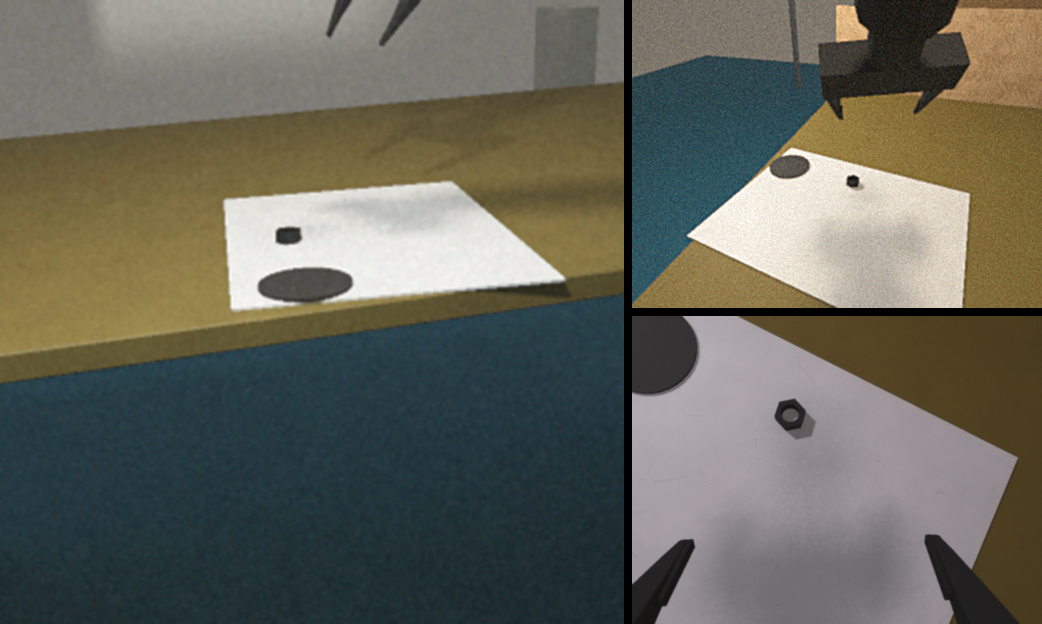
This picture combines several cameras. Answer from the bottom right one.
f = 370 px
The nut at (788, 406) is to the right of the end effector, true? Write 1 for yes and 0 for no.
0
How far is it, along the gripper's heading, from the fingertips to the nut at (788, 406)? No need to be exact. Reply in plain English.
Ignoring sideways offset, the nut at (788, 406) is ahead of the fingertips along the gripper's pointing direction by 22 cm.
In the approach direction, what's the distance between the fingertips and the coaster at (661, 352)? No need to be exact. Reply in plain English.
The remaining forward travel before the fingers are even with the coaster at (661, 352) is 25 cm.
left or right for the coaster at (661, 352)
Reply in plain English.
With the gripper as reference, the coaster at (661, 352) sits to the left.
